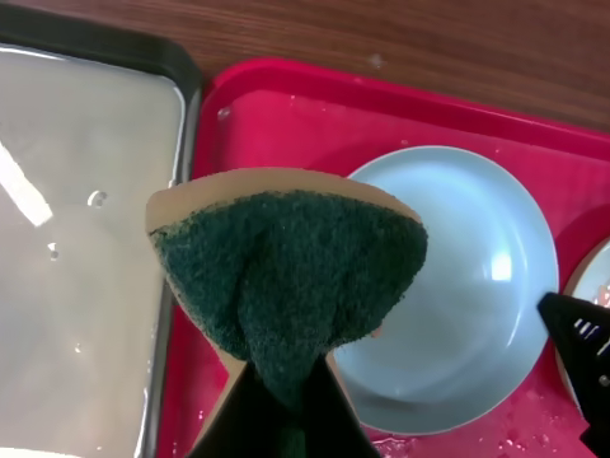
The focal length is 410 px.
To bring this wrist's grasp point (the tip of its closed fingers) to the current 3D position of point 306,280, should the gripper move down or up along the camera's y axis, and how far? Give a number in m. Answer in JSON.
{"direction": "up", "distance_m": 0.024}

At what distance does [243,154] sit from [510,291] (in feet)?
0.685

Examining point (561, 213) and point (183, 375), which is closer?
point (183, 375)

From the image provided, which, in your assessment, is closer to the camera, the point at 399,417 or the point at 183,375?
the point at 183,375

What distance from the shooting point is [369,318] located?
3.42 inches

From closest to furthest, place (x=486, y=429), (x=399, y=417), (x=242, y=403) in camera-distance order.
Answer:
(x=242, y=403)
(x=399, y=417)
(x=486, y=429)

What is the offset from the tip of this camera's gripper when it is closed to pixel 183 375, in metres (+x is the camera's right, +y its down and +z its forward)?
(-0.070, 0.056, 0.154)

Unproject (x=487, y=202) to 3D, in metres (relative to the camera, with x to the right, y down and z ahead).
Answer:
(0.125, -0.018, 0.287)

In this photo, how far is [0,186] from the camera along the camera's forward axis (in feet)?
0.709

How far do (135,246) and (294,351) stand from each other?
0.600 feet

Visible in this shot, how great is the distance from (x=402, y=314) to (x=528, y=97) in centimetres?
18.3

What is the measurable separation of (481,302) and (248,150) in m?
0.193

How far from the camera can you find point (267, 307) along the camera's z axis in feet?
0.260

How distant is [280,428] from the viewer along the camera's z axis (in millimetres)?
80

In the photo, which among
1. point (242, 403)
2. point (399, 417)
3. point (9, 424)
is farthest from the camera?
point (399, 417)

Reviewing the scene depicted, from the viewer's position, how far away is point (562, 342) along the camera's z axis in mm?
265

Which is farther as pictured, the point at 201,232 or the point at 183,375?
the point at 183,375

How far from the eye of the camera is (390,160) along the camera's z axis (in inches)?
10.36

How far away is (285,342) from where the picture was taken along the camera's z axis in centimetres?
8.0

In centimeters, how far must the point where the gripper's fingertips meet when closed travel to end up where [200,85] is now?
15.8

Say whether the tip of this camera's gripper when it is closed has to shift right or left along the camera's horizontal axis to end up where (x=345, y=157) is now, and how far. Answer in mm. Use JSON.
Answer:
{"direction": "right", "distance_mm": 30}

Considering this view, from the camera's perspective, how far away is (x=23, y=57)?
0.215 m

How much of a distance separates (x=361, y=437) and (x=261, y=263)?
0.034 m

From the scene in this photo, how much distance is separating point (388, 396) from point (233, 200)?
0.822 ft

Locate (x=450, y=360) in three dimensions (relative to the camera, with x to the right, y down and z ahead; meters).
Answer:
(0.103, 0.093, 0.295)

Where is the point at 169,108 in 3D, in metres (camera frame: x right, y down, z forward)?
(-0.078, -0.070, 0.236)

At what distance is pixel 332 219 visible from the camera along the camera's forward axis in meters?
0.078
